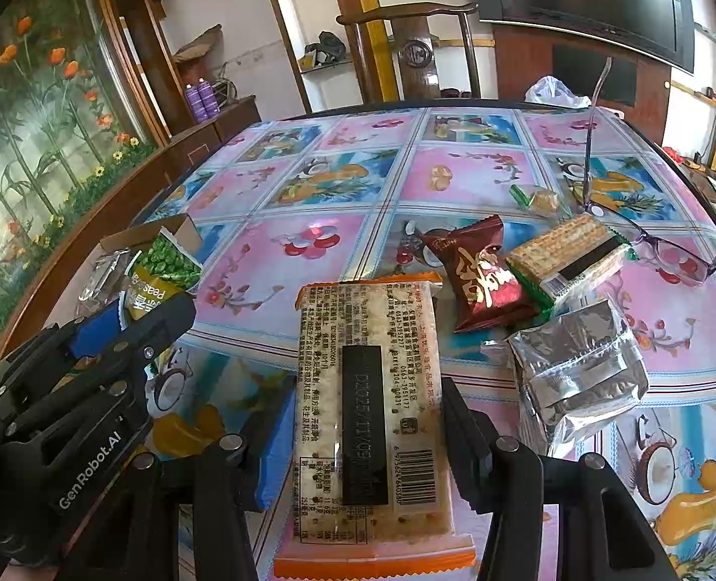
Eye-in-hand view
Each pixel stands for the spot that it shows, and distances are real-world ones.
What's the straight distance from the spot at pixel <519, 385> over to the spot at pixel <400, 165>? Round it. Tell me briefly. Around 10 inches, point to point.
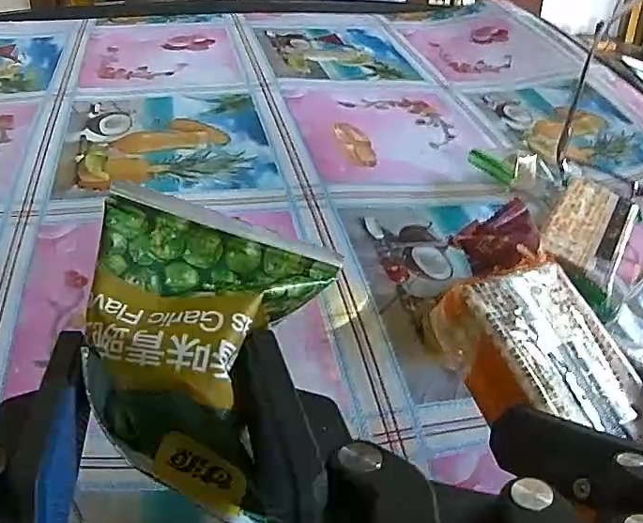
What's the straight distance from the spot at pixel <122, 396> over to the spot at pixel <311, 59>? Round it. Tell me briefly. Around 16 inches, point to point.
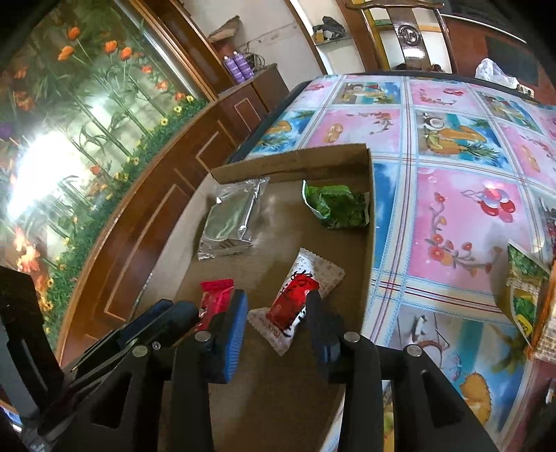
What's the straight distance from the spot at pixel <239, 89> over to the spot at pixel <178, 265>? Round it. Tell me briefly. Around 50 inches, point to point.
